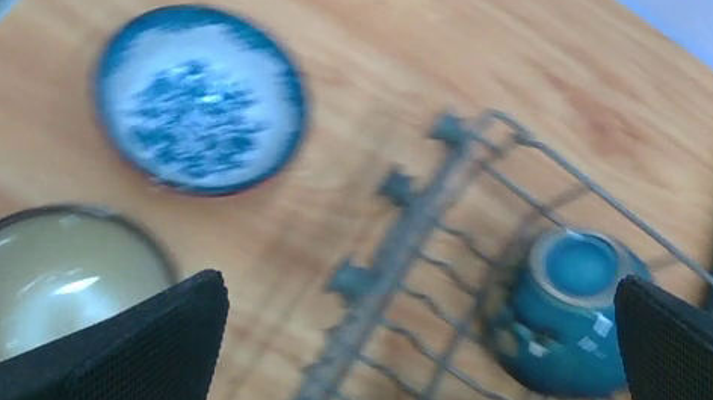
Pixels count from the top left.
(1) How far left or right should I steer the arm to line up with the blue-and-white patterned bowl near (203, 95) (centimetres)?
Solution: 14.4 cm to the left to line up with the blue-and-white patterned bowl near (203, 95).
(2) Along the approach direction, how far must the gripper still advance to reach the blue-and-white patterned bowl near (203, 95) (centimetres)?
Solution: The blue-and-white patterned bowl near (203, 95) is 23.7 cm ahead.
